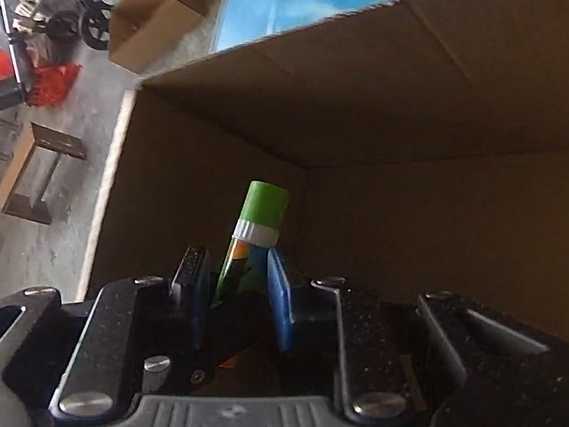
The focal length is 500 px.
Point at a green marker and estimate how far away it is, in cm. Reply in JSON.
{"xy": [258, 229], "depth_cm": 14.2}
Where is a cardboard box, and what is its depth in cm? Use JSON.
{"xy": [543, 145], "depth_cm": 18.1}
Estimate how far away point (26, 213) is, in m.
1.616
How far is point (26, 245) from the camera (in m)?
1.757
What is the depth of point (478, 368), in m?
0.060
